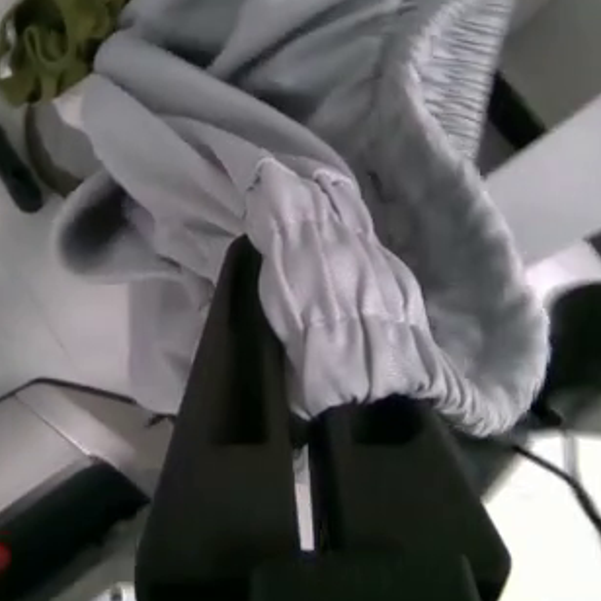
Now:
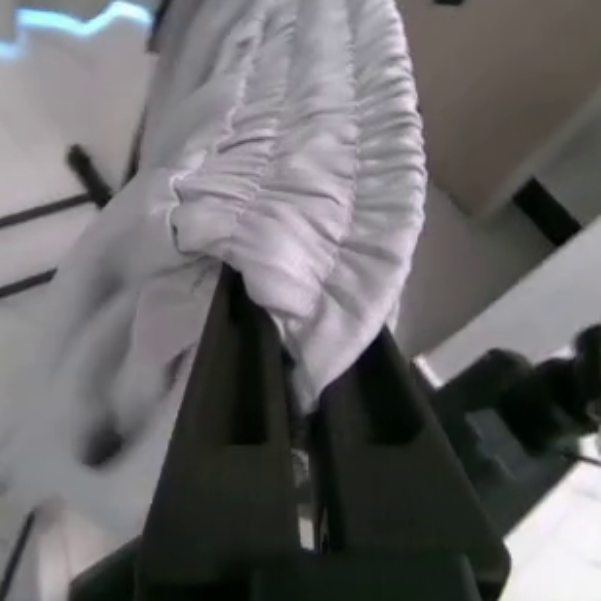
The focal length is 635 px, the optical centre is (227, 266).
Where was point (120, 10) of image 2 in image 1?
out of view
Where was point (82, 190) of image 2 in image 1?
out of view
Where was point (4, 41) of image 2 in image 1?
out of view
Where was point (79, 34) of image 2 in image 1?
out of view
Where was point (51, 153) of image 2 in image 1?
out of view
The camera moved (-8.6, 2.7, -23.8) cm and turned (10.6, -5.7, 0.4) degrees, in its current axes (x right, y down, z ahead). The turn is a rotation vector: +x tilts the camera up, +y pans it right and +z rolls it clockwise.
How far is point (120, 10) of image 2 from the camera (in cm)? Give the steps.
In image 1: out of view, so can't triangulate
Estimated depth ≈ 167.8 cm
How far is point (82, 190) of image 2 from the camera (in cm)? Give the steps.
In image 1: out of view, so can't triangulate
Estimated depth ≈ 133.1 cm
